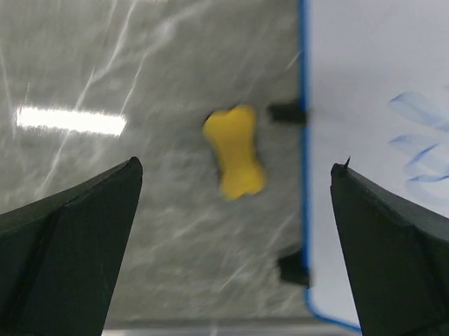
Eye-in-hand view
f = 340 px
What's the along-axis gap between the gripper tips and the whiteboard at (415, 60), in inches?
About 3.8 inches along the axis.
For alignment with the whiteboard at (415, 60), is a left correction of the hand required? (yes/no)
No.
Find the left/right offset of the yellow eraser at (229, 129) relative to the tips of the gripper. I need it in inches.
About 0.4 inches to the left.
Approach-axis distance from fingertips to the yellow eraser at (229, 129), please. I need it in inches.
3.3 inches from the fingertips.
